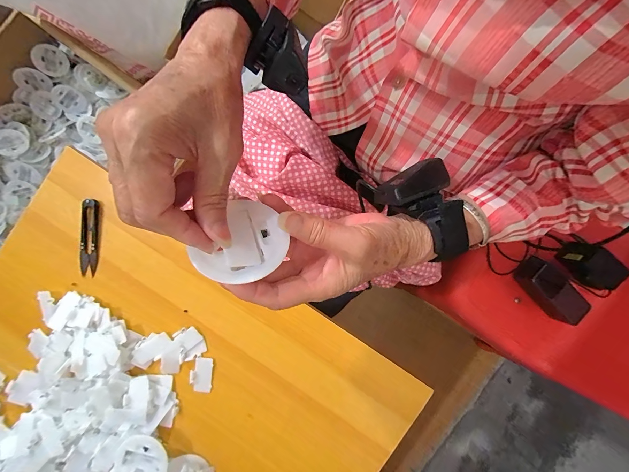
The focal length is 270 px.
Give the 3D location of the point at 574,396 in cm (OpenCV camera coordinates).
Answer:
(60.8, 37.4, 64.0)

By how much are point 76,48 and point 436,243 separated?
2.729 feet

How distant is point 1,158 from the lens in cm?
64.1

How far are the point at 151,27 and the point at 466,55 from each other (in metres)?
0.779

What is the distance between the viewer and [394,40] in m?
0.274

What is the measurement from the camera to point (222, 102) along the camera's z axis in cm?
15.5

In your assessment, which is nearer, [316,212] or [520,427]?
[316,212]

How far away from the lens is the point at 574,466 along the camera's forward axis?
1.858 ft

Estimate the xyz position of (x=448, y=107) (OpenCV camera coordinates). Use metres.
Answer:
(0.133, -0.128, 0.271)

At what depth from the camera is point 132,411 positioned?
35.1 cm

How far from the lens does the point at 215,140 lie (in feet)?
0.509

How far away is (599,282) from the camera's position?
0.499 m

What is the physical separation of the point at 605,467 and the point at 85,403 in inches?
35.35

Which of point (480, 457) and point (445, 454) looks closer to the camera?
point (480, 457)

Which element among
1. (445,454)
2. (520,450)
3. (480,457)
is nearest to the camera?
(520,450)

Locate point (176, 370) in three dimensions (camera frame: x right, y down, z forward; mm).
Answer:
(-184, 179, 365)

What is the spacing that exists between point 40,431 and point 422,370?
2.938ft

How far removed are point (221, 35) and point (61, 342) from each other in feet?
1.377

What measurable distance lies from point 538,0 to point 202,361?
454mm

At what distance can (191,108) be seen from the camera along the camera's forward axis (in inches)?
5.64

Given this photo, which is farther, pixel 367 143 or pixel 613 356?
pixel 613 356

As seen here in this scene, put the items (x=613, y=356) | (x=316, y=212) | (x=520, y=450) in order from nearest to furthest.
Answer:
(x=316, y=212) → (x=613, y=356) → (x=520, y=450)

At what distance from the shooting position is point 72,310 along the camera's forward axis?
0.358 metres
